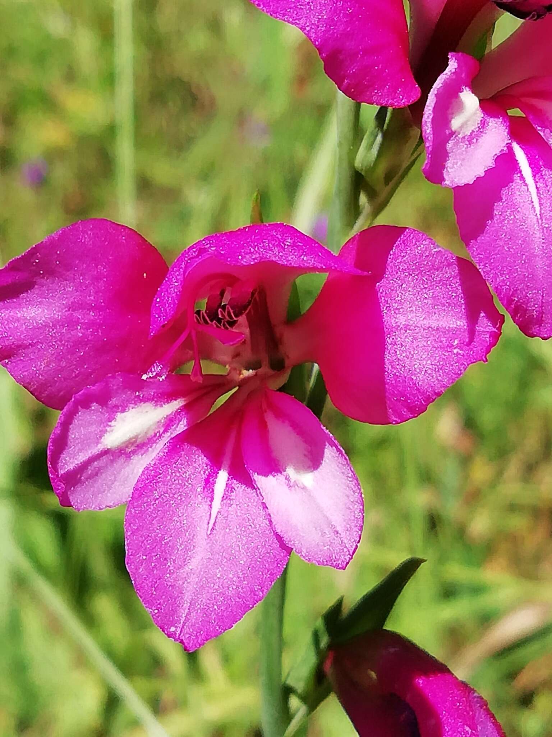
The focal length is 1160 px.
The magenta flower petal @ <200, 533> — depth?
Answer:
0.116m.
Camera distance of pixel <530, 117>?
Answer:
0.117m.
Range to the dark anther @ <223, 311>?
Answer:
0.128m.
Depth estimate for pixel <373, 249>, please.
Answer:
0.112m.
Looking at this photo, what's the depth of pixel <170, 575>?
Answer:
0.115m.
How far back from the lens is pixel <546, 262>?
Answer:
0.108m.
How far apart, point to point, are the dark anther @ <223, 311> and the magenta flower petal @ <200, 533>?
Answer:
0.026m.
